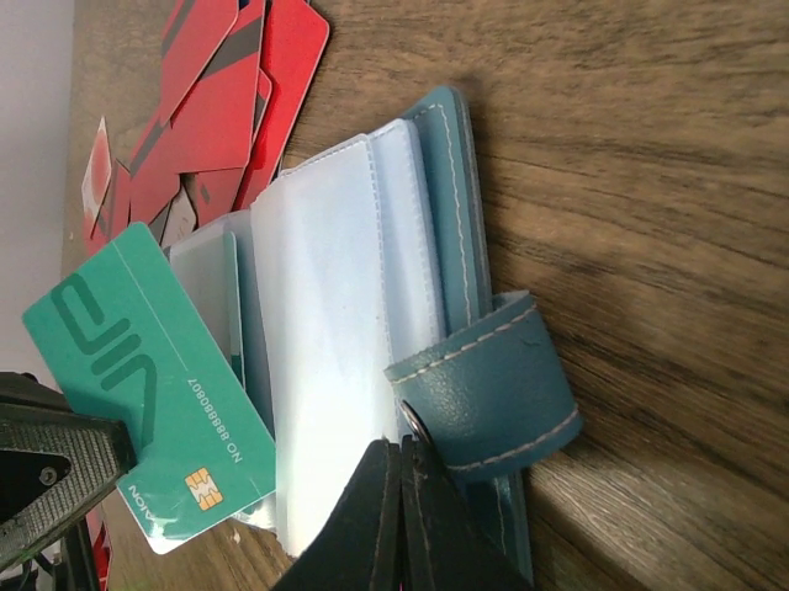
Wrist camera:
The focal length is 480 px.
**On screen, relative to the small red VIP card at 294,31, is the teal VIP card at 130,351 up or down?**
down

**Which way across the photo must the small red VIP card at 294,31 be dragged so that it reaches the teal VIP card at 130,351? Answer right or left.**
left

